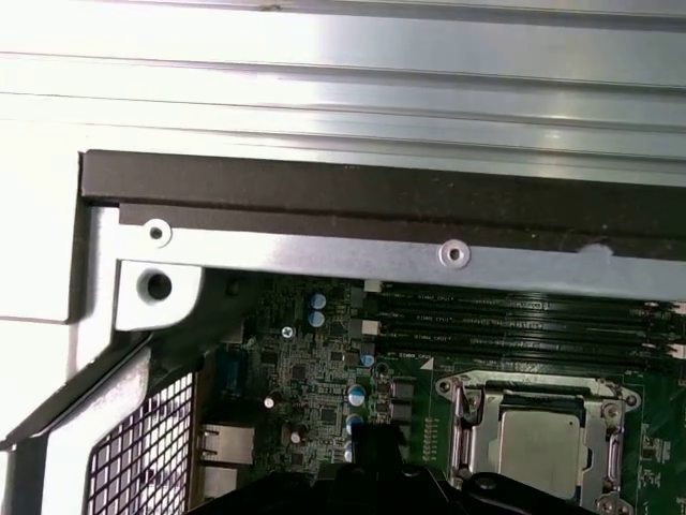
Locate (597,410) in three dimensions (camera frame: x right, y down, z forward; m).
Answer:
(0.126, 0.072, 0.206)

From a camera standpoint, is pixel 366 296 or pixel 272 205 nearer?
pixel 272 205

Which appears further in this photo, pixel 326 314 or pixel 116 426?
pixel 326 314

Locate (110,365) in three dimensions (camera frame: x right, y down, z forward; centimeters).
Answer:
(-4.6, 2.0, 8.5)

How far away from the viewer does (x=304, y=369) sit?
8.60 inches

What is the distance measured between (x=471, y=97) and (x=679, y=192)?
0.186m

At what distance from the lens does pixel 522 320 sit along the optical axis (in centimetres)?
21.4

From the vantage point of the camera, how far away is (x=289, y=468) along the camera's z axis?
0.213 metres

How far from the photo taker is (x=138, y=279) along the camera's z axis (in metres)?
0.074

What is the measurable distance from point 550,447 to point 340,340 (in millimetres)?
115

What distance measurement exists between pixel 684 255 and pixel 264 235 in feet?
0.225

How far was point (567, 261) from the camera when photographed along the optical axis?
6.9 cm

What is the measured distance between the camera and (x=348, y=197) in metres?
0.069

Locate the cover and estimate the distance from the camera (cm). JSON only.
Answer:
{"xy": [479, 424], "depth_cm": 20.9}

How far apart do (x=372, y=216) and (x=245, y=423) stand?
0.157m

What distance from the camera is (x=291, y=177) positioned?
0.227 ft

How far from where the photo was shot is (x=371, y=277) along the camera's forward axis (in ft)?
0.232

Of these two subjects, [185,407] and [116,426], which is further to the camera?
[185,407]

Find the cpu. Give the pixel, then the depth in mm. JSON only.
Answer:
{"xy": [540, 439], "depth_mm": 206}
